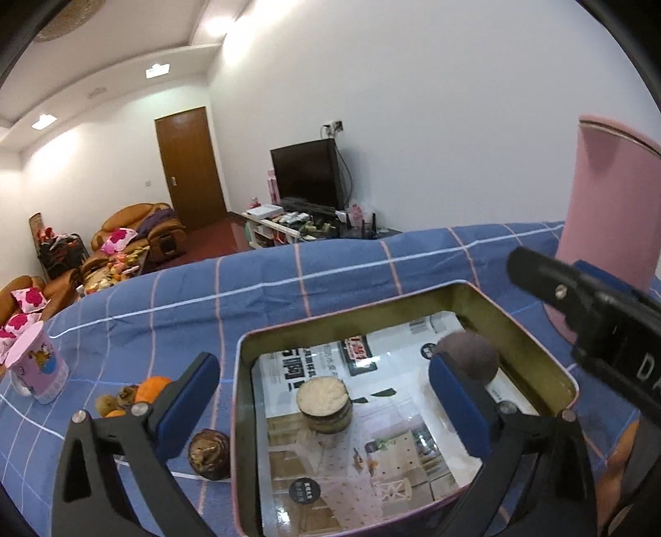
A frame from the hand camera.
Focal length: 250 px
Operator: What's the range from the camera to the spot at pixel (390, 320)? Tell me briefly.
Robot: Somewhere near 21.3 centimeters.
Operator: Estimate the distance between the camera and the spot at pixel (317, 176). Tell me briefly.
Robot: That's 150.8 centimeters.
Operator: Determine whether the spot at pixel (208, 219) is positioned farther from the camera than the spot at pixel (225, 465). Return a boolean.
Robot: true
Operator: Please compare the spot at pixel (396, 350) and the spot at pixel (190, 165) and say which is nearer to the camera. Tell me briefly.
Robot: The nearer one is the spot at pixel (396, 350).
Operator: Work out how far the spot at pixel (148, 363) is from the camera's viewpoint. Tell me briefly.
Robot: Somewhere near 21.8 centimeters.
